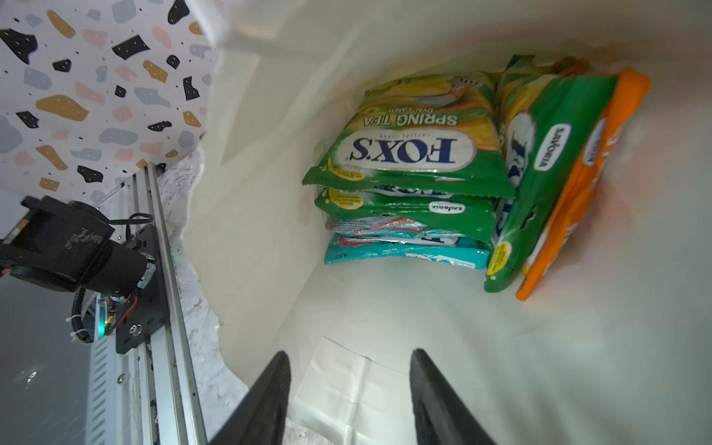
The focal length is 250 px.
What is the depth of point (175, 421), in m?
0.26
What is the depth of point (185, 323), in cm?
31.7
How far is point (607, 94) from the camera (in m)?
0.13
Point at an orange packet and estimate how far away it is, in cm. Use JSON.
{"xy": [634, 84], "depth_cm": 12.3}
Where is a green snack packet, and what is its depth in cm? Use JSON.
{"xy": [552, 107], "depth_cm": 14.6}
